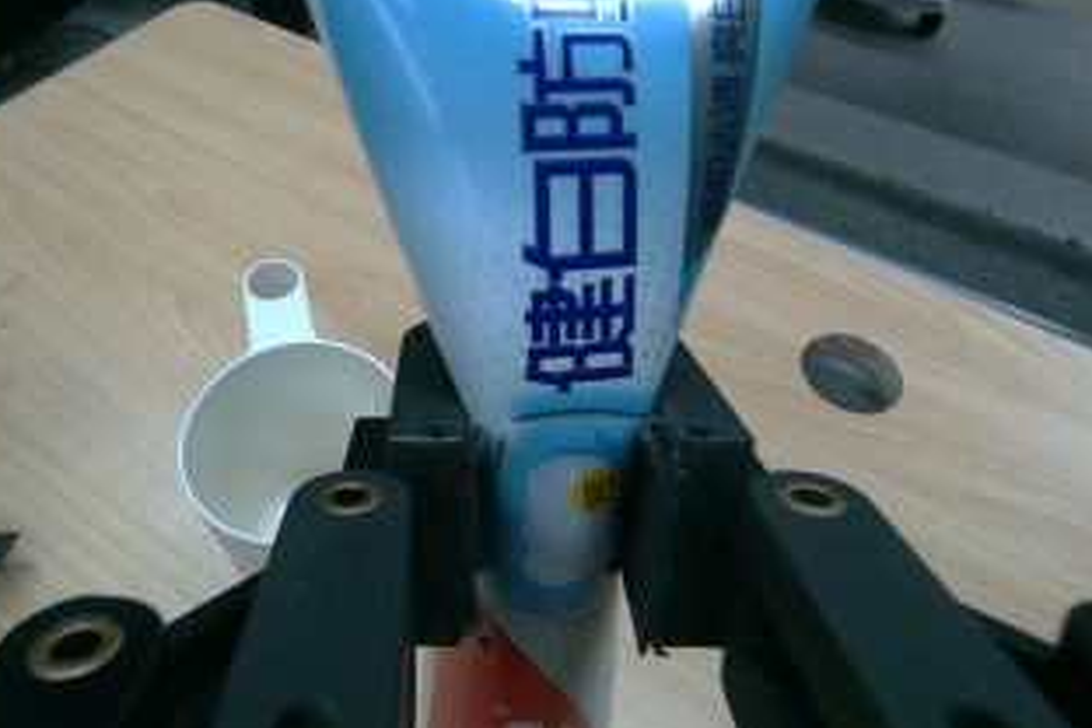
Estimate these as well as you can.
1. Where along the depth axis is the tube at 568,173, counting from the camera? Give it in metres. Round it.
0.07
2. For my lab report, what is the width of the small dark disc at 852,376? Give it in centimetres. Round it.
5
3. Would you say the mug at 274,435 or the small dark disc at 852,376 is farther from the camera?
small dark disc
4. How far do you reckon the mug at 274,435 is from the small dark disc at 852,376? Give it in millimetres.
290
